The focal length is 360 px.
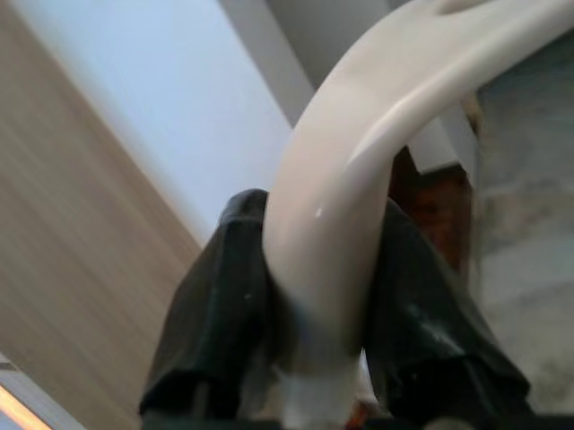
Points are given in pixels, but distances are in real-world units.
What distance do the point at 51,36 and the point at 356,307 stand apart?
101.8 cm

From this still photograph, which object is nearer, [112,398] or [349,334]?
[349,334]

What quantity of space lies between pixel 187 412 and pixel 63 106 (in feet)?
3.19

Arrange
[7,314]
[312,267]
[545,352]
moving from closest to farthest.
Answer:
1. [312,267]
2. [7,314]
3. [545,352]

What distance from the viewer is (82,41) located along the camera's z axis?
790 mm

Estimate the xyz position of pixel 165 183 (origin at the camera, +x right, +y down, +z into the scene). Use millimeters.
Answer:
(-299, -64, 886)

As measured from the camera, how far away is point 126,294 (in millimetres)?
823

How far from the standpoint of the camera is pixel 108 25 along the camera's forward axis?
0.74 m

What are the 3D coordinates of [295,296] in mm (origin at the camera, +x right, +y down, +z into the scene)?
(1, 15, 62)

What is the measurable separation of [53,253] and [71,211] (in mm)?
97

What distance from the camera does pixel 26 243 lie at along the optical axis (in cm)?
74.8

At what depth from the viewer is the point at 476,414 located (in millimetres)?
62

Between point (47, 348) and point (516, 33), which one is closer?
point (516, 33)

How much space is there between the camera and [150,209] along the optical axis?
91.7 cm

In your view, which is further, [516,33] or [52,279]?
[52,279]

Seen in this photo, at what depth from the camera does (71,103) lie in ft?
2.81

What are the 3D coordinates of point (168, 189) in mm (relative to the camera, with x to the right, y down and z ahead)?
(-296, -50, 894)

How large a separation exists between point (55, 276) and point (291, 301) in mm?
862

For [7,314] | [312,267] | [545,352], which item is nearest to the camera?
[312,267]

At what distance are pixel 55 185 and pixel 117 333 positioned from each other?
0.35 metres

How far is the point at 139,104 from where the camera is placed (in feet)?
2.59

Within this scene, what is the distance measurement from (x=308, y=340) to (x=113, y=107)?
910mm

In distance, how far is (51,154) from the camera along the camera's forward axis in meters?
0.80
